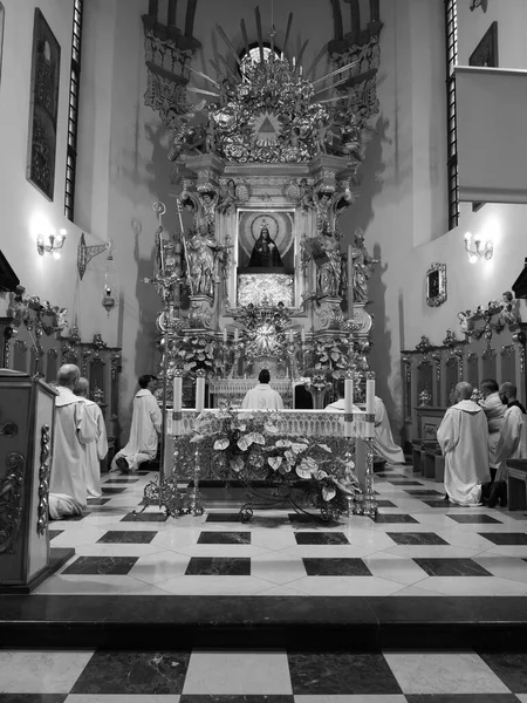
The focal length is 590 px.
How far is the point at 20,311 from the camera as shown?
8.20 m

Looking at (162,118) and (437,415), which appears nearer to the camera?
(437,415)

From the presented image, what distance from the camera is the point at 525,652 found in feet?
10.1

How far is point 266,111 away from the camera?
1352cm

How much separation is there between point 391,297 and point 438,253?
6.18 ft

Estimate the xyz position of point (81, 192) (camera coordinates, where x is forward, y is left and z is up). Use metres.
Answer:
(13.03, 4.04, 3.52)

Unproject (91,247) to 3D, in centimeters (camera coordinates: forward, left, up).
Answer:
(1172, 342, 207)

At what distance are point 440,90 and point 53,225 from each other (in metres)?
9.19

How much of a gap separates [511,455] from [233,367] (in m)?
6.68

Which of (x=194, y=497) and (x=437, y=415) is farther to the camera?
(x=437, y=415)

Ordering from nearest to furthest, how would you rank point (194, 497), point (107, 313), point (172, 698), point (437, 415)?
point (172, 698) → point (194, 497) → point (437, 415) → point (107, 313)

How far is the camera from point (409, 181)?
13547 mm

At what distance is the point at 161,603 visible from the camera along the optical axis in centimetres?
329

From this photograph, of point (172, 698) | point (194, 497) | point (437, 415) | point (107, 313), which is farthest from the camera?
point (107, 313)

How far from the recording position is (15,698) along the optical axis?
251cm

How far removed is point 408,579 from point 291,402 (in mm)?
7971

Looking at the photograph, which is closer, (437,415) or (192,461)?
(192,461)

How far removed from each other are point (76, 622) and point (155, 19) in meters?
14.8

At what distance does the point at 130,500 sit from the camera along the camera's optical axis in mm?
7141

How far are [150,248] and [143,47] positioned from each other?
496cm

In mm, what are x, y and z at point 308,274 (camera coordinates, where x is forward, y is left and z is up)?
(13078, -1004, 1709)

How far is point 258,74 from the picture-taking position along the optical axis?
44.4 feet

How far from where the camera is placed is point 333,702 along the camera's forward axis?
8.30 feet
